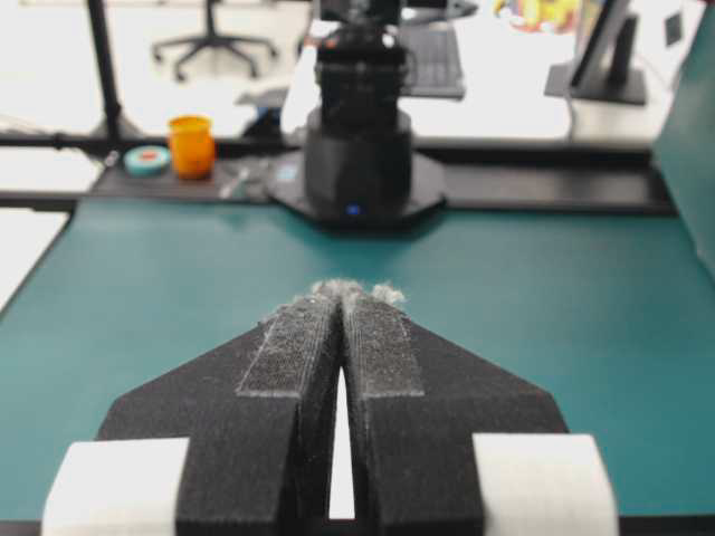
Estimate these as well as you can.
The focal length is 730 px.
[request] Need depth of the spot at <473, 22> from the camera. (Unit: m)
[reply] 1.696 m
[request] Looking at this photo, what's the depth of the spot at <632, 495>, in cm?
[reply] 48.1 cm
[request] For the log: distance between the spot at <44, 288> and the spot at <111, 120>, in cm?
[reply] 36.0 cm
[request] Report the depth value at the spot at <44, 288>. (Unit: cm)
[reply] 67.4 cm
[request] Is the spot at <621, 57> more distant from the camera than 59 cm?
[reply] yes
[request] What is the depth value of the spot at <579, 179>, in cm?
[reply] 91.7 cm
